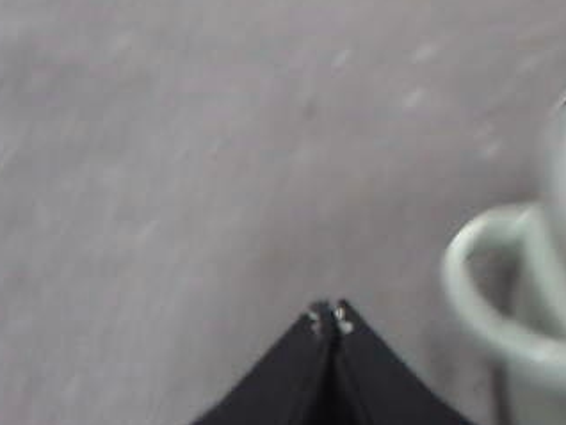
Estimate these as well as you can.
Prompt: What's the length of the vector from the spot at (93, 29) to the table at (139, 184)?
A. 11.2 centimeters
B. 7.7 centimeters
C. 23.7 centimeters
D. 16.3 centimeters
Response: C. 23.7 centimeters

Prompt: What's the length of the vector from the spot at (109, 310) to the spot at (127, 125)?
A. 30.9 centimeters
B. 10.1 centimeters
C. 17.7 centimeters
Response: C. 17.7 centimeters

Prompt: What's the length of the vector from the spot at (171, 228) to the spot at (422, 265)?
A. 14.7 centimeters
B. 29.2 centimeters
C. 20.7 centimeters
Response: A. 14.7 centimeters

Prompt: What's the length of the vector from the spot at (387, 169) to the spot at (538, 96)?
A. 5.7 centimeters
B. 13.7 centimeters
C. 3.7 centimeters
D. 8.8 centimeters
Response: B. 13.7 centimeters

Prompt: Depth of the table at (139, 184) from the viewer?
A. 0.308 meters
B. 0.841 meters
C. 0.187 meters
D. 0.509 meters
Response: D. 0.509 meters

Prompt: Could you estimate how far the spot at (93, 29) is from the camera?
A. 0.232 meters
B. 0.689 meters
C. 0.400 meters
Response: B. 0.689 meters

